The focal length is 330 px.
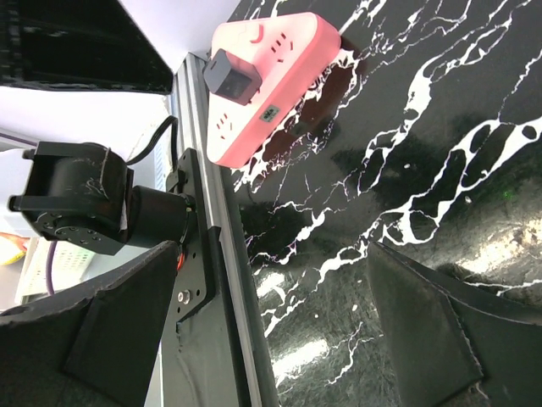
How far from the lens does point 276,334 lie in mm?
234

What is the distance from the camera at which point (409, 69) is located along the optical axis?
7.90 inches

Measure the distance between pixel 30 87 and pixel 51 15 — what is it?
0.032 m

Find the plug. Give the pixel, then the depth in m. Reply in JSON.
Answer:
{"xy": [233, 76], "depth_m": 0.250}

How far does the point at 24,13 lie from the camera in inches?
5.20

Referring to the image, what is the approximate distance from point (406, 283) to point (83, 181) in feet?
0.880

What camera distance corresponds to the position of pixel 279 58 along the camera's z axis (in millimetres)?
255

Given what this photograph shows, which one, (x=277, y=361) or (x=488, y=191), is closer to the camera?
(x=488, y=191)

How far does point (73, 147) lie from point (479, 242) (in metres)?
0.312

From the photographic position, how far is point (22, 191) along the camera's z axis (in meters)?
0.260

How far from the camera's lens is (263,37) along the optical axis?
0.885 feet

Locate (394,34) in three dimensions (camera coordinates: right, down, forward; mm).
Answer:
(79, -113, 216)

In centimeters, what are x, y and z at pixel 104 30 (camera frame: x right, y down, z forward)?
(-8.1, -8.4, 15.6)

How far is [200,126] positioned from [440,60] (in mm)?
309

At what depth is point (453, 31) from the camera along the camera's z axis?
0.605 ft

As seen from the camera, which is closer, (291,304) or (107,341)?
(107,341)

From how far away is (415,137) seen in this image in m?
0.187

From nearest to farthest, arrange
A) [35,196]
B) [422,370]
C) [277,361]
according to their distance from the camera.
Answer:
[422,370] → [277,361] → [35,196]
